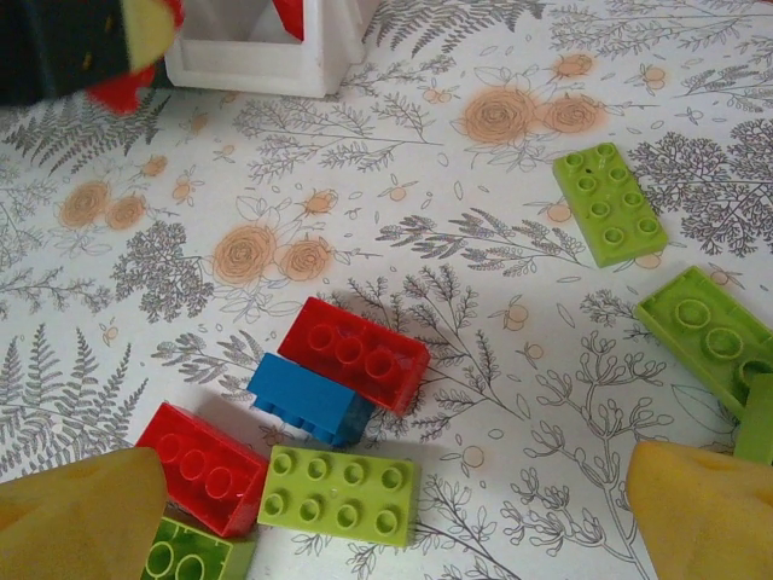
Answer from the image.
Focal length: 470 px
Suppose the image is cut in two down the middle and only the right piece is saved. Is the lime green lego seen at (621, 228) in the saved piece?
yes
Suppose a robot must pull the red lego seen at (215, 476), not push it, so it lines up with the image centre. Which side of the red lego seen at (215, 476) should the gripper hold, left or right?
right
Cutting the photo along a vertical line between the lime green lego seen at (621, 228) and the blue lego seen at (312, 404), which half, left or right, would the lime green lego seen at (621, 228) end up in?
right
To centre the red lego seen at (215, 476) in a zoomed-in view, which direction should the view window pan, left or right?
left
